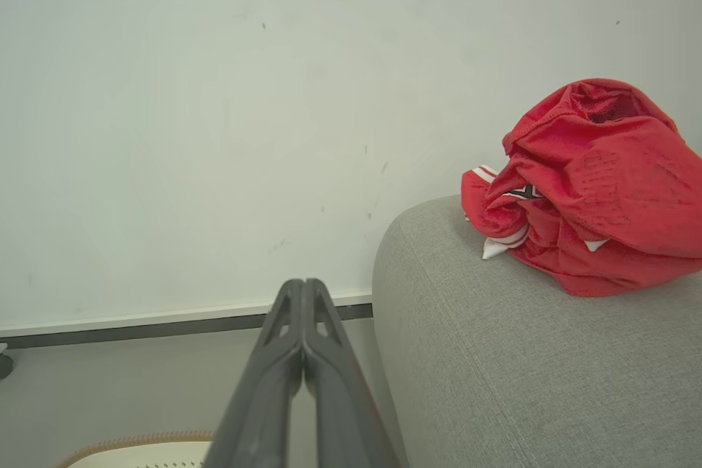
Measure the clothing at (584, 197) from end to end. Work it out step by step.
Physical size ≈ 17.6 cm
Edges: (519, 120), (658, 284)
Size in pixels = √((658 - 519)² + (284 - 120)²) = 215 px
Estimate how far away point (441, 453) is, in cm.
30.9
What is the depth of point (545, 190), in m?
0.28
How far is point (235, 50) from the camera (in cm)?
56.7
